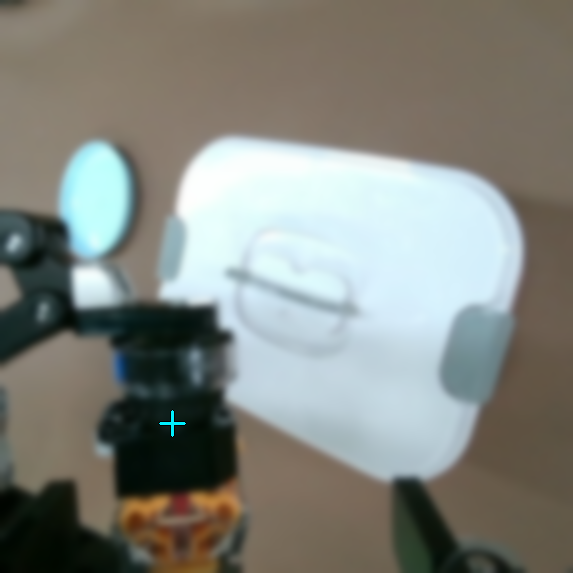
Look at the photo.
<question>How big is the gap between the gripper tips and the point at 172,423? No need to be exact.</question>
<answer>39 mm</answer>
